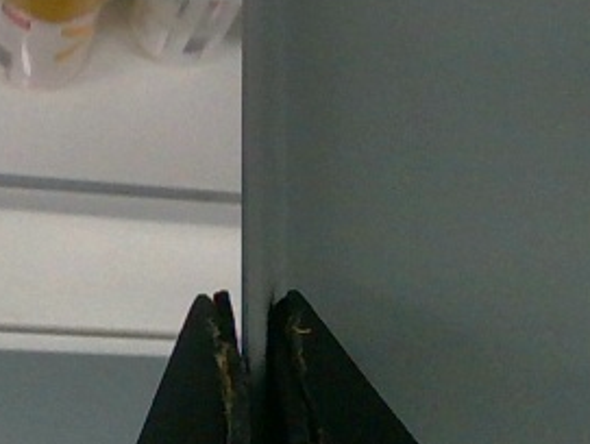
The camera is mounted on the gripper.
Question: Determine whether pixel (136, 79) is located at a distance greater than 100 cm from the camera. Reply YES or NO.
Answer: NO

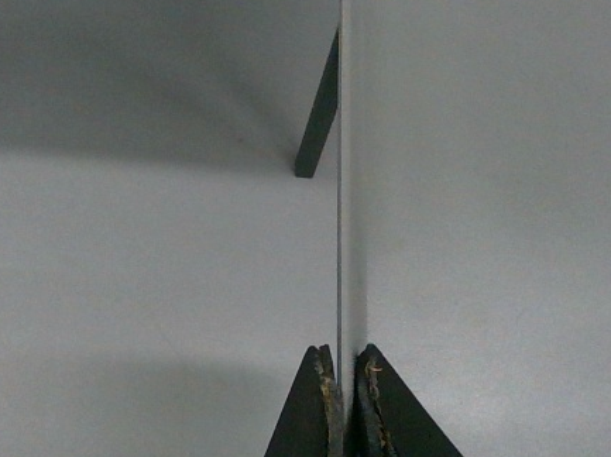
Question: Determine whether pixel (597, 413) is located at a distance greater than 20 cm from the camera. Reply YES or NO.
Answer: NO

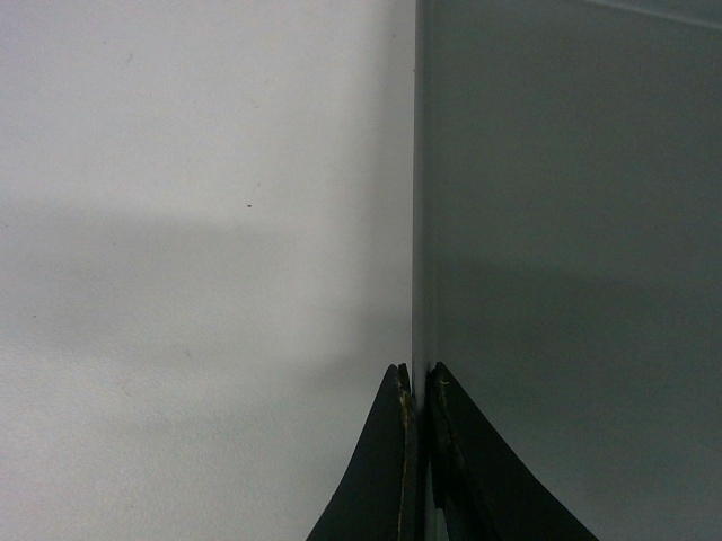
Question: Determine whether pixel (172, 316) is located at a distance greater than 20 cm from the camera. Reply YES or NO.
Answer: NO

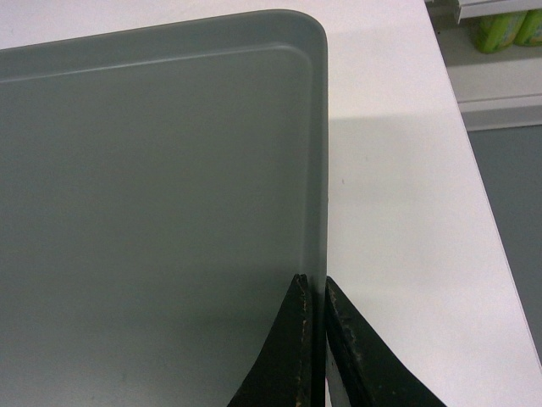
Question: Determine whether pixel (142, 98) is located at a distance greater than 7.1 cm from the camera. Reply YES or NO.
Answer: YES

